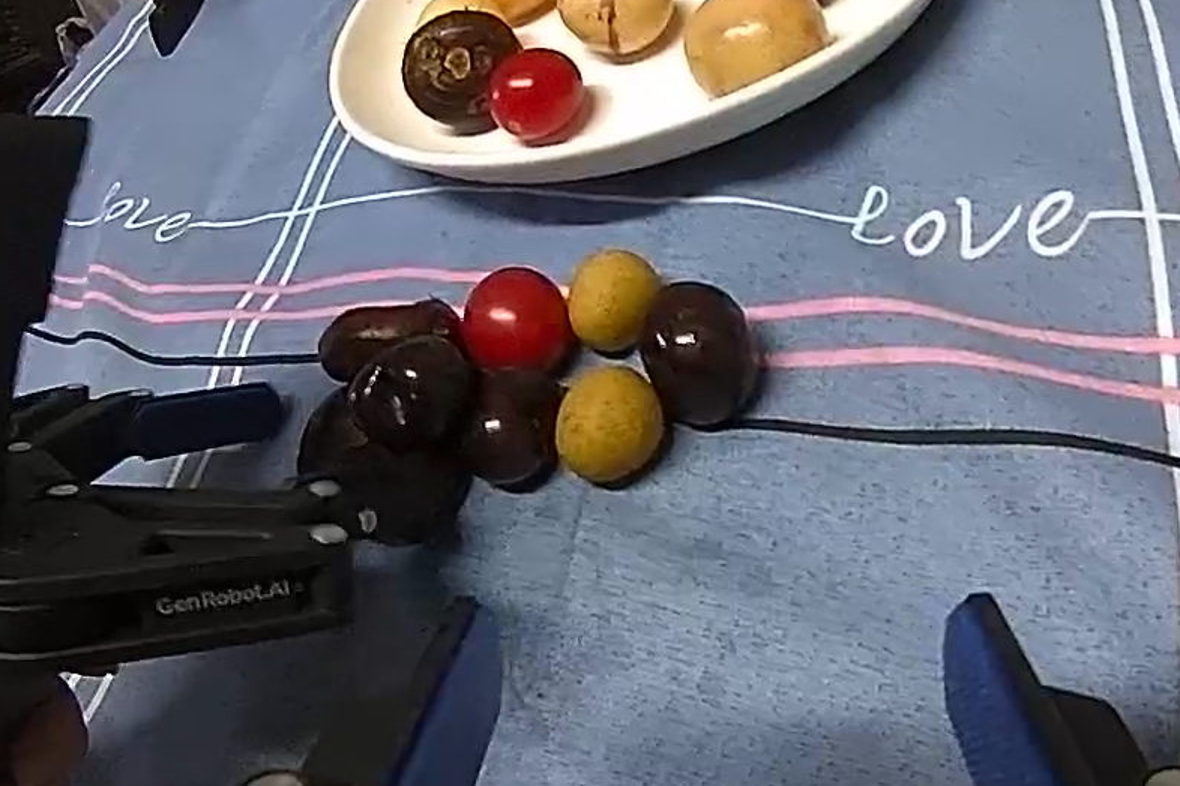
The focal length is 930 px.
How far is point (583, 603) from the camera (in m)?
0.214
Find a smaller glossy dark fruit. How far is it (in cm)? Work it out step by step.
Position in the image: (694, 345)
Edges: (698, 282), (698, 426)
Size in the image = 426 - 282 = 144 px
Real size ≈ 3.5 cm
Distance from the camera = focal length × real size / size in the image = 930 × 3.5 / 144 = 22.6 cm
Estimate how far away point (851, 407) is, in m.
0.222
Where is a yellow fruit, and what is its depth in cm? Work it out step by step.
Position in the image: (610, 420)
Edges: (583, 476), (635, 373)
Size in the image = √((635 - 583)² + (476 - 373)²) = 115 px
Real size ≈ 2.8 cm
Distance from the camera = focal length × real size / size in the image = 930 × 2.8 / 115 = 22.6 cm
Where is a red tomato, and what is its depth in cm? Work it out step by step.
Position in the image: (518, 326)
Edges: (463, 320), (569, 320)
Size in the image = 569 - 463 = 106 px
Real size ≈ 3.0 cm
Distance from the camera = focal length × real size / size in the image = 930 × 3.0 / 106 = 26.3 cm
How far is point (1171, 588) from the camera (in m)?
0.170
